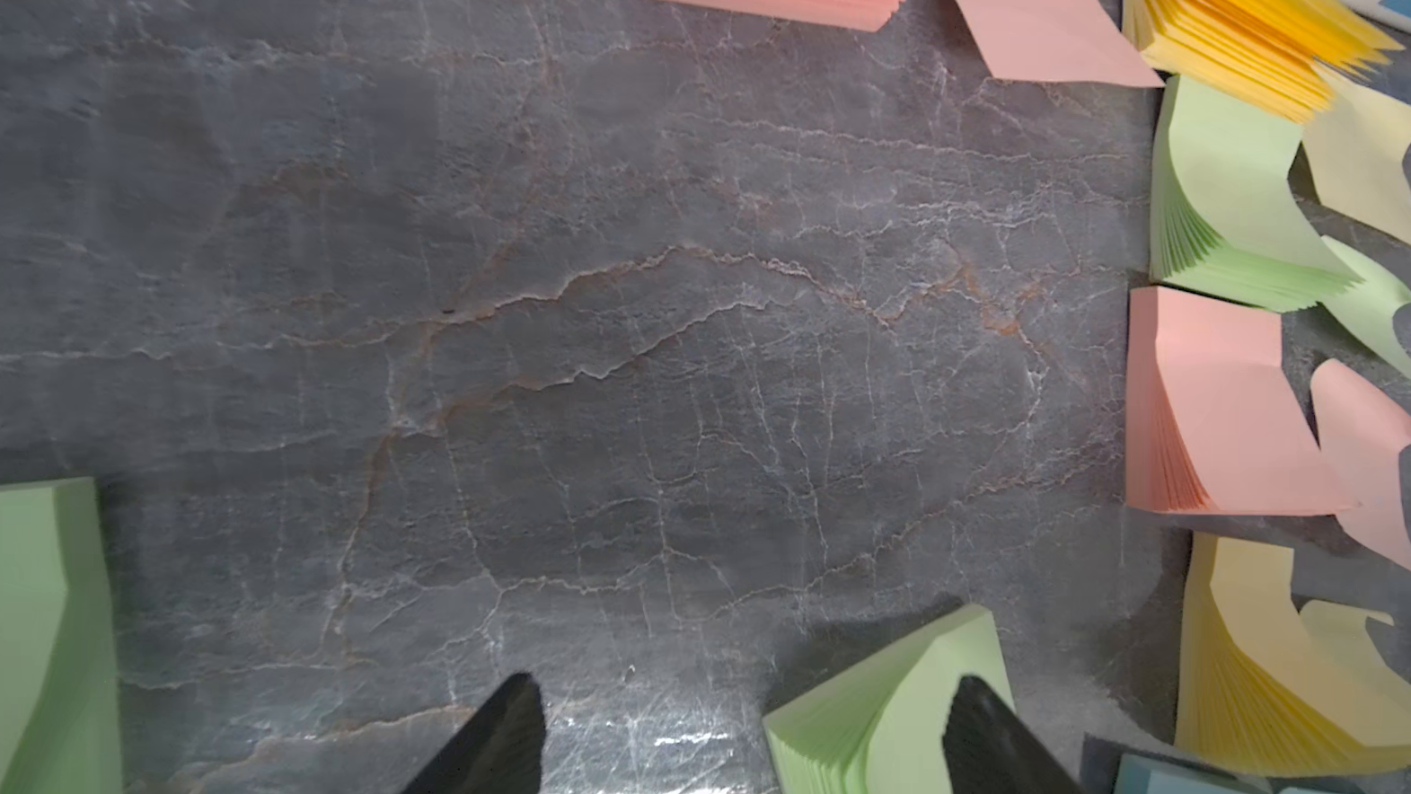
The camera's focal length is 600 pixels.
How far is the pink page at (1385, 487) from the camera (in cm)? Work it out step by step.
Actual span ≈ 8.4 cm
Edges: (1362, 376), (1401, 565)
Apparent span = √((1401 − 1362)² + (565 − 376)²) = 193 px
Depth = focal length × actual span / apparent span = 600 × 8.4 / 193 = 26.1 cm
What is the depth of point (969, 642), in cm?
18.2
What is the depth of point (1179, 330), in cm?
21.8
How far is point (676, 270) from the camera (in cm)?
16.1
